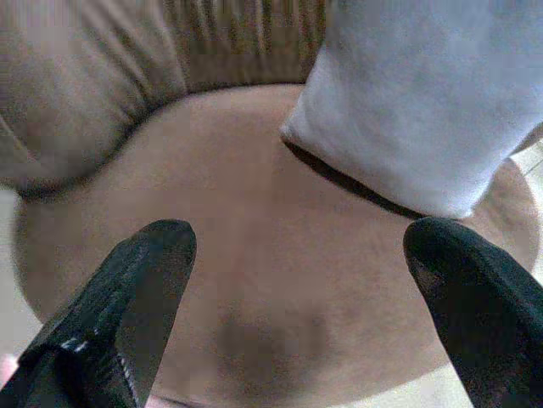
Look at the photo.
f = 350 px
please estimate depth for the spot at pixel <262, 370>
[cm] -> 38.0
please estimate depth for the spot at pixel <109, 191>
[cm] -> 48.7
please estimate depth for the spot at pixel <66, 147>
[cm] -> 44.5
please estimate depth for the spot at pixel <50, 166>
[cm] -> 44.0
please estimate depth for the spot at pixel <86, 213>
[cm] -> 46.6
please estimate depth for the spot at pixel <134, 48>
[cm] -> 51.4
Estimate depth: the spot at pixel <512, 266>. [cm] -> 7.2
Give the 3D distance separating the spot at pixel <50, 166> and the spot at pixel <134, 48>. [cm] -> 21.4
